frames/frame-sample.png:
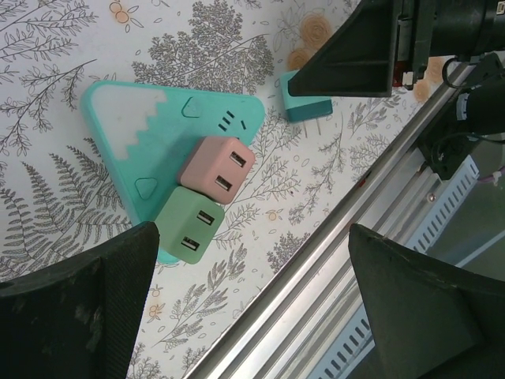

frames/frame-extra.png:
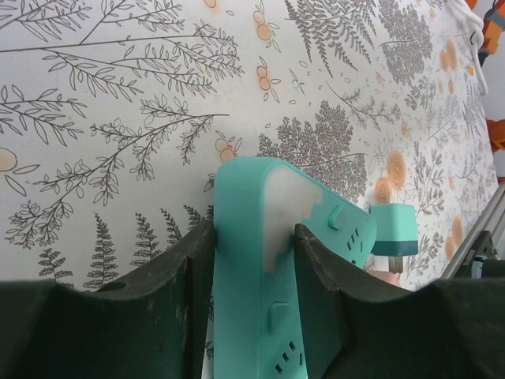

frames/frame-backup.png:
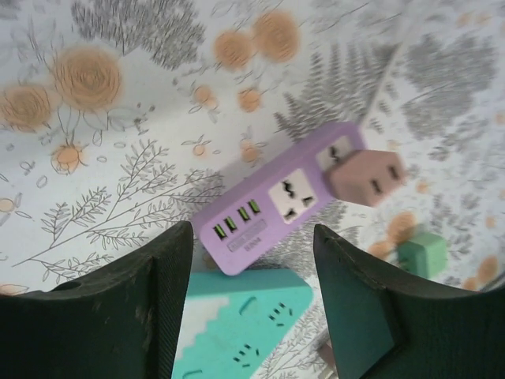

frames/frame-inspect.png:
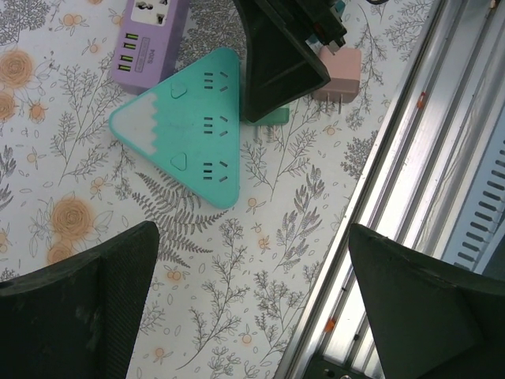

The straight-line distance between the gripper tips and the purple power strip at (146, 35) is twenty-four centimetres.
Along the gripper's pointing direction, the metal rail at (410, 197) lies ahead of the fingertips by eleven centimetres.
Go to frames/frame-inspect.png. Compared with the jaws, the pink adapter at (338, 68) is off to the right.
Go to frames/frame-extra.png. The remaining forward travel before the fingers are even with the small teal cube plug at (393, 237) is five centimetres.
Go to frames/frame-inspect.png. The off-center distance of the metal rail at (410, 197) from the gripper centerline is sixteen centimetres right.
